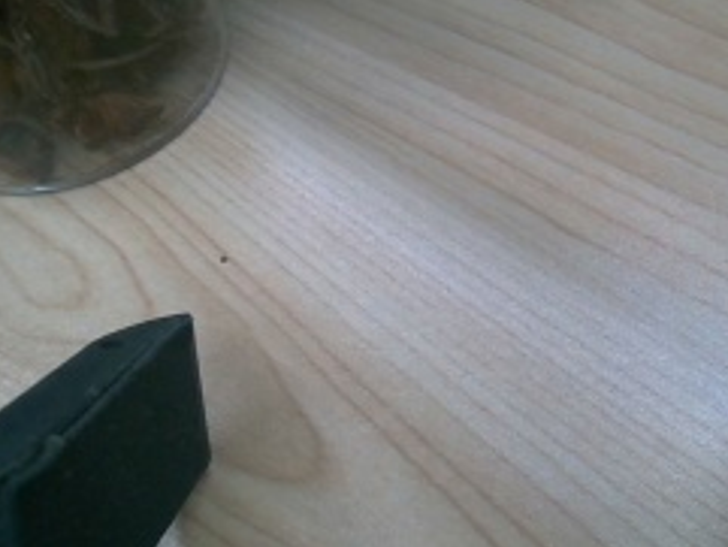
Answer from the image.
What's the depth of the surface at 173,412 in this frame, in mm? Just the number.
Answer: 78
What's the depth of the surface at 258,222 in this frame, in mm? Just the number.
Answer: 118
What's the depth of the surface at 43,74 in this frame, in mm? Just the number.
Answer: 111
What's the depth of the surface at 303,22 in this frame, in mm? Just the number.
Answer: 140
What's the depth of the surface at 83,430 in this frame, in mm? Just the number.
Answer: 64
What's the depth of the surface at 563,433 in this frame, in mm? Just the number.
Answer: 93
